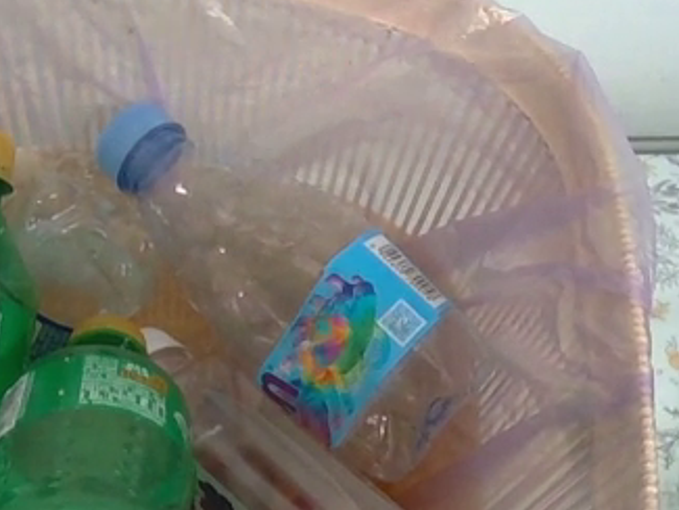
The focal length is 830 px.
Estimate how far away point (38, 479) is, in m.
0.215
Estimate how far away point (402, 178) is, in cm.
31.1
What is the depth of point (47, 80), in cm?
29.1
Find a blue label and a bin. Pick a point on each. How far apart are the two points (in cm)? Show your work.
Blue label: at (372, 304), depth ≈ 26.9 cm
Bin: at (30, 5), depth ≈ 26.7 cm
Difference in the image plane ≈ 14.9 cm
Depth difference = 26.9 - 26.7 = 0.2 cm
Straight-line distance = √(difference in the image plane² + depth difference²) = √(14.9² + 0.2²) = 14.9 cm
